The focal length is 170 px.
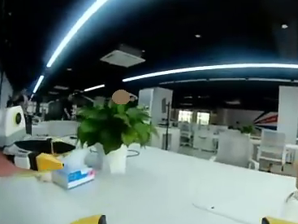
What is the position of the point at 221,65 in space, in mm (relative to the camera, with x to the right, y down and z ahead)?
(1721, -1196, 3894)

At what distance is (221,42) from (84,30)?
9.654 feet

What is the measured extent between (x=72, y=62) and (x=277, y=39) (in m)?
5.317

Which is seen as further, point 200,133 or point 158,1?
point 200,133

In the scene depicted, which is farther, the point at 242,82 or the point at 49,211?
the point at 242,82

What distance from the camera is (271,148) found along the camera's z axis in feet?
7.514

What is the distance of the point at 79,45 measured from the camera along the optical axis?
3883 mm

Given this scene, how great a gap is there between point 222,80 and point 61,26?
14.760 ft

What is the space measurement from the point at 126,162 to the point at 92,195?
16.71 inches

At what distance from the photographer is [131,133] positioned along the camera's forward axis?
0.651 m

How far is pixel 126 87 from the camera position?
601.8 cm

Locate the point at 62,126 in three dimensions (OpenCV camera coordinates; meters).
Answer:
(-1.070, 0.139, 1.929)

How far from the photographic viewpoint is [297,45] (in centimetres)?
230.0

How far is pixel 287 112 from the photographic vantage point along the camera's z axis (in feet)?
11.366

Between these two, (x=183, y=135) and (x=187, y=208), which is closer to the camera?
(x=187, y=208)

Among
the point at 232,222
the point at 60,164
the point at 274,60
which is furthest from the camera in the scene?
the point at 274,60

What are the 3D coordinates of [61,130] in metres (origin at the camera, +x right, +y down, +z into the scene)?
(-1.091, 0.186, 1.917)

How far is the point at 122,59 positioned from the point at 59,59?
82.30 inches

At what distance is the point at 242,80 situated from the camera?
175.90 inches

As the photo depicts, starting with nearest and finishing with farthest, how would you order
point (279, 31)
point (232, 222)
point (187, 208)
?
point (232, 222)
point (187, 208)
point (279, 31)

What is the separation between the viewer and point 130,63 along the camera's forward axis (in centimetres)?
455.3

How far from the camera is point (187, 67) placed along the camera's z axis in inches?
175.90

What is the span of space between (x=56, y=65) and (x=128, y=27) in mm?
3130
